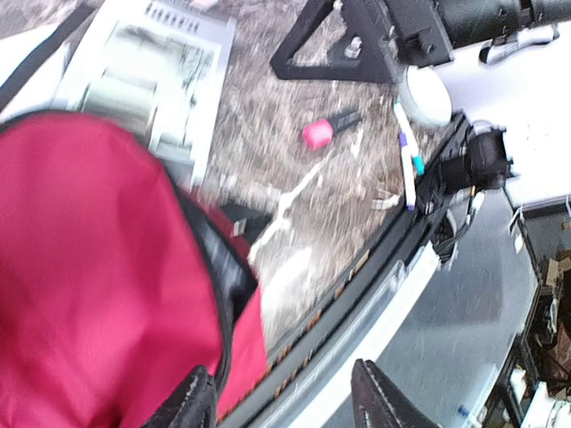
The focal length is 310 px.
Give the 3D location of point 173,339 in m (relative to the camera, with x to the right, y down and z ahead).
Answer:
(-0.074, 0.088, 0.196)

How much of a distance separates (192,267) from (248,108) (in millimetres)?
236

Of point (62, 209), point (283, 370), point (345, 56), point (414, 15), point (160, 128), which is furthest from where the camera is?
point (283, 370)

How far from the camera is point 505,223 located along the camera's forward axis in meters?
0.57

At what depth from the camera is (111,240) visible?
193 mm

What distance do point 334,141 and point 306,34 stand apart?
0.847 feet

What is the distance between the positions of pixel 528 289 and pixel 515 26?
773mm

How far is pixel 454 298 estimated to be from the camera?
45.2 cm

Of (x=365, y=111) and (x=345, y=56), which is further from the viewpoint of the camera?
(x=365, y=111)

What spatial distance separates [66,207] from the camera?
178 millimetres

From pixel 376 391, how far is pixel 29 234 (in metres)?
0.24

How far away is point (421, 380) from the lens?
1.301 ft

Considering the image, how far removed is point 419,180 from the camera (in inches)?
17.88

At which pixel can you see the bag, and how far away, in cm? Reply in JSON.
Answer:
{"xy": [90, 267], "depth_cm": 19.7}

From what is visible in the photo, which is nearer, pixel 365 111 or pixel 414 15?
pixel 414 15

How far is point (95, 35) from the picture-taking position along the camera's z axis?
0.743 ft

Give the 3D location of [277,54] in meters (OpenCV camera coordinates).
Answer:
(0.000, -0.095, 0.165)

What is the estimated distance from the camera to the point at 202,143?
0.920 feet
